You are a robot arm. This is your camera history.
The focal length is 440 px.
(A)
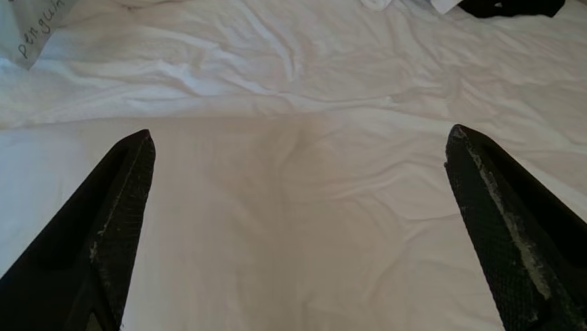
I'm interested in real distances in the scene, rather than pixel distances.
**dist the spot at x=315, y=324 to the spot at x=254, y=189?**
About 7.6 in

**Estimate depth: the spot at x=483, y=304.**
About 23.8 in

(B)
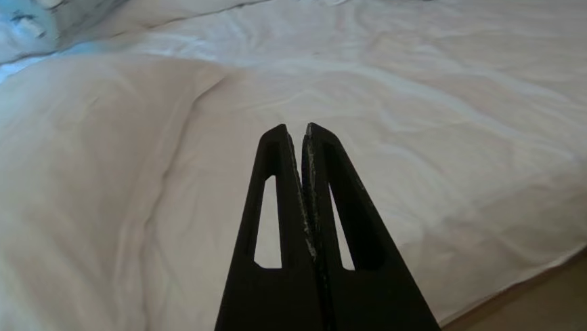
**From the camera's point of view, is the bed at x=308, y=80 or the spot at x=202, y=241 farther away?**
The bed at x=308, y=80

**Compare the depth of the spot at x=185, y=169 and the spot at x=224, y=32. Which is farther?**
The spot at x=224, y=32

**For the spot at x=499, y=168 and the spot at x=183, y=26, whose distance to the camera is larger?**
The spot at x=183, y=26

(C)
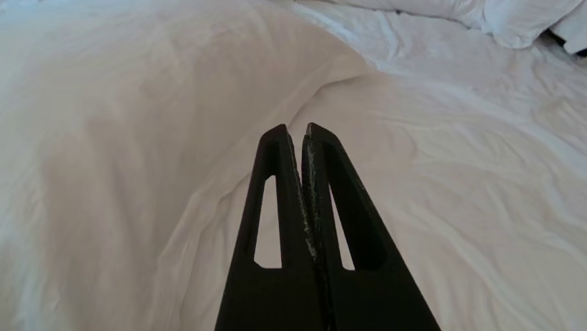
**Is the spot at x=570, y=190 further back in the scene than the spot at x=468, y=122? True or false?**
False

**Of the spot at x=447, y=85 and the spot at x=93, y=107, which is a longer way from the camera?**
The spot at x=447, y=85

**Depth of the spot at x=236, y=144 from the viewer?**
About 20.1 in

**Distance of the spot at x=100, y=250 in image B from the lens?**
About 20.2 in

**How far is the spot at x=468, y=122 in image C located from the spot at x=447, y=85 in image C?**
About 5.7 in

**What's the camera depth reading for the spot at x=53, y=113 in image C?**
About 13.0 in

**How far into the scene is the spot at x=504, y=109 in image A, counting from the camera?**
About 35.0 in

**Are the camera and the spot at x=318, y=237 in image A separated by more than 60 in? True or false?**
False

